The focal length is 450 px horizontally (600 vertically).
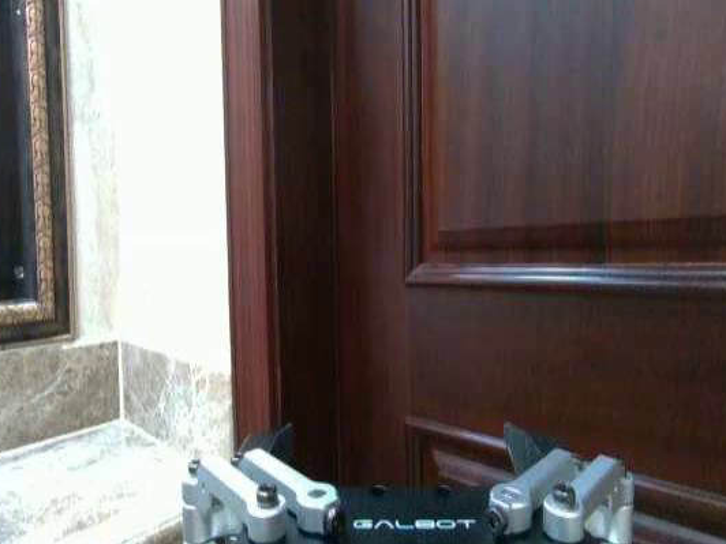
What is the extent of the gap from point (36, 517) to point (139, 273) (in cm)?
38.7

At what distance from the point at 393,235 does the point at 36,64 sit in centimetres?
61.5

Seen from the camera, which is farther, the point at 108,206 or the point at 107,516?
the point at 108,206

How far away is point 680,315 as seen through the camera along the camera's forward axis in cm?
36.2

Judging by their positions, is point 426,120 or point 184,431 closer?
point 426,120

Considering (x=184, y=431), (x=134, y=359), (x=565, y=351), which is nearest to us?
(x=565, y=351)

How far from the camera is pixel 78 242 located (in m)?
0.776

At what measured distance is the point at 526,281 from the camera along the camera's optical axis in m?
0.440

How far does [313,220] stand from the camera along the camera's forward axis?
568mm

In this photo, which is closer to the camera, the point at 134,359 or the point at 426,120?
the point at 426,120

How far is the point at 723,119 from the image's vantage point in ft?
1.099

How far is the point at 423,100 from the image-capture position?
1.669 feet

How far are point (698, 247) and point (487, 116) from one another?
0.686 ft

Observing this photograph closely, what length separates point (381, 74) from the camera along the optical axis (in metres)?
0.544

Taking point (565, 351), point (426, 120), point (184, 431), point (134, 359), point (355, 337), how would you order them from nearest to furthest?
point (565, 351), point (426, 120), point (355, 337), point (184, 431), point (134, 359)

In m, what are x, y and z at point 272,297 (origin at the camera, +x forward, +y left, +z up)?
(0.516, 0.105, -0.023)

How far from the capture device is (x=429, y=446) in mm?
516

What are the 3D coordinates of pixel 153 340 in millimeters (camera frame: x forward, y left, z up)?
(779, 365, -90)

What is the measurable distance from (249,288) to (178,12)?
1.306ft

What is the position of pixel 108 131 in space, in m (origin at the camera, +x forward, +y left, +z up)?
(0.824, 0.463, 0.191)

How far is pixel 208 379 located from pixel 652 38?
0.581 meters

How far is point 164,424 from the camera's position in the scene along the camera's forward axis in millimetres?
708

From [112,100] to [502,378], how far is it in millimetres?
781
